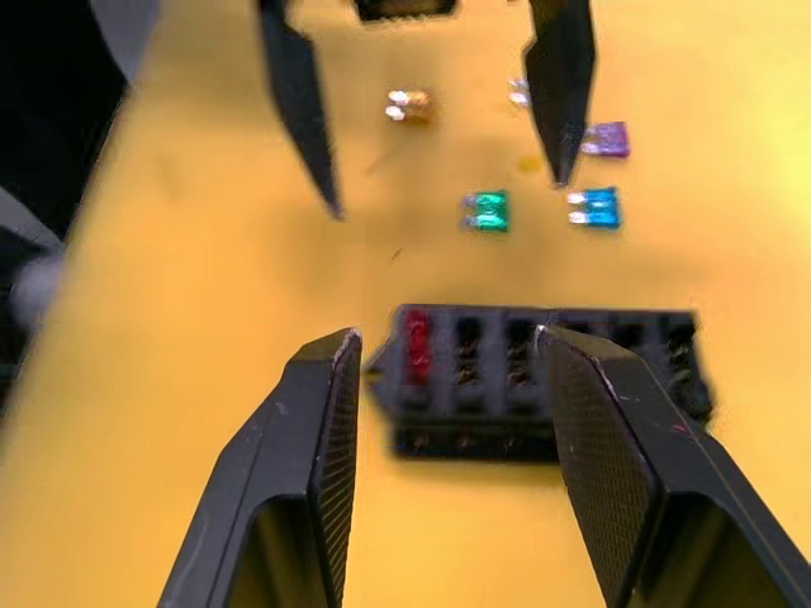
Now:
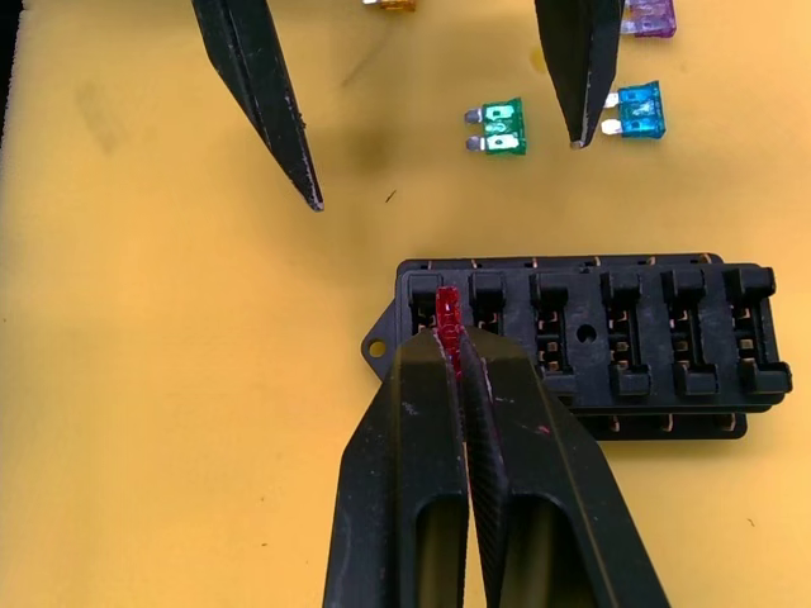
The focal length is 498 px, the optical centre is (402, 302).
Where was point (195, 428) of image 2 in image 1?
[208, 429]
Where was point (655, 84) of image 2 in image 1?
[614, 188]
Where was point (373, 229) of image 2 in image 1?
[379, 280]
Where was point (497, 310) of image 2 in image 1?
[475, 340]
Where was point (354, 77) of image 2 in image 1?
[375, 167]
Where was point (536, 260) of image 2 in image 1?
[509, 307]
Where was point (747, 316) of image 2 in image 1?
[681, 361]
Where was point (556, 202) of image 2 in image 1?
[532, 271]
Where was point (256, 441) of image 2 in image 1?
hidden
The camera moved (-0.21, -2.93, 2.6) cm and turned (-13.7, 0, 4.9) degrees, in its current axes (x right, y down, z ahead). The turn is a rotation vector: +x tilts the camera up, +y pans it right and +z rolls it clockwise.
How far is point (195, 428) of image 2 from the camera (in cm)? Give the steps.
In image 1: (208, 429)
Lens distortion: small
Without the rotation = (208, 429) rotated by (13.7, 0, -4.9) degrees = (221, 323)
Shift in y = 323 - 428 = -105 px
Pixels from centre = 323 - 302 = 21 px
Depth = (focal length × move down - pixels from centre × move ahead) / shift = (498 × (-2.93) - 21 × 2.6) / (-105) = (-1459.14 - 54.6) / (-105) = -1513.74 / (-105) = 14.4 cm
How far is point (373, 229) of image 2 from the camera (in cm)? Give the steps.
In image 1: (379, 280)
Lens distortion: small
Without the rotation = (379, 280) rotated by (13.7, 0, -4.9) degrees = (371, 159)
Shift in y = 159 - 229 = -70 px
Pixels from centre = 159 - 302 = -143 px
Depth = (focal length × move down - pixels from centre × move ahead) / shift = (498 × (-2.93) - (-143) × 2.6) / (-70) = (-1459.14 - (-371.8)) / (-70) = -1087.34 / (-70) = 15.5 cm
